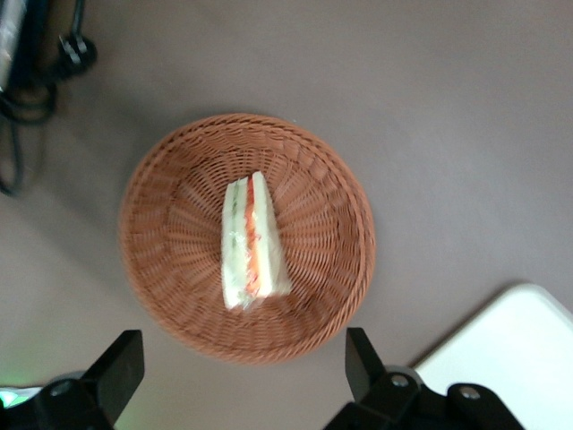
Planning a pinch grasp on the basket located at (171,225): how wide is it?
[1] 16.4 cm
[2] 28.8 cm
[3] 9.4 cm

2

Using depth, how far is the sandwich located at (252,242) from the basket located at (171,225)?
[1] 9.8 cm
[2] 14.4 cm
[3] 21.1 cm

2

